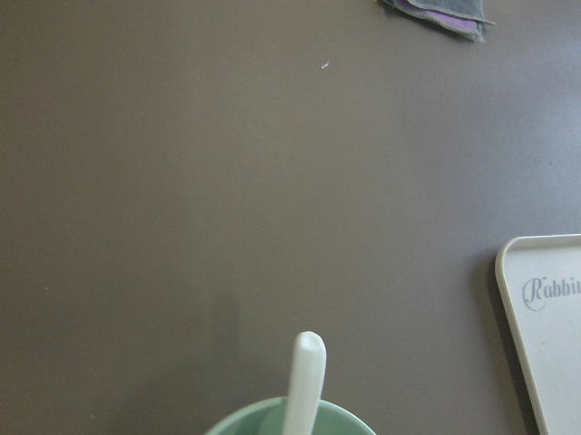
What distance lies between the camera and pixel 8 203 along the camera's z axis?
0.825 feet

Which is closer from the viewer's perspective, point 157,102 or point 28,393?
point 28,393

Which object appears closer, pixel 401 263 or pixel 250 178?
pixel 250 178

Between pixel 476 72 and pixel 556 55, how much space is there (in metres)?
0.140

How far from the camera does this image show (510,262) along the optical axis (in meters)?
0.364

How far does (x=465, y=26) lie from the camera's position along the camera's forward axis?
0.438 meters

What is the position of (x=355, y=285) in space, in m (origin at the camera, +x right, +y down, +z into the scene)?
(0.047, 0.048, 0.311)

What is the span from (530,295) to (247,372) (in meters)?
0.253

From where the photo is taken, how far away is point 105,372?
0.241 meters

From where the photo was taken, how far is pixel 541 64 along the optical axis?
0.476m

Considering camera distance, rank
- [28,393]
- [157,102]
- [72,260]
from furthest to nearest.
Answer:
[157,102], [72,260], [28,393]

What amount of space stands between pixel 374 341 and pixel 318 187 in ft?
0.398

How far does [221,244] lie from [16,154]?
138 mm

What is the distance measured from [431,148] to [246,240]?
0.196 m

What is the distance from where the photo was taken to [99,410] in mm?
234

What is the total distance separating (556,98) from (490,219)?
0.198 meters

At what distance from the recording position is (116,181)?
0.277m

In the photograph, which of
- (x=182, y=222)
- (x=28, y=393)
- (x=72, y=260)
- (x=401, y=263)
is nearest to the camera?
(x=28, y=393)

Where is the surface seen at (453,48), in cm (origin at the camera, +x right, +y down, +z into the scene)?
(16.7, -17.6, 43.3)

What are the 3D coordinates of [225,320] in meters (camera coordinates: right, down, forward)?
(-0.042, 0.065, 0.272)

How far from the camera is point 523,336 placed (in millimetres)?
345

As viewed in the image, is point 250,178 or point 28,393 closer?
point 28,393

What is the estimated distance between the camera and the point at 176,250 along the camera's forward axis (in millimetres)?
276
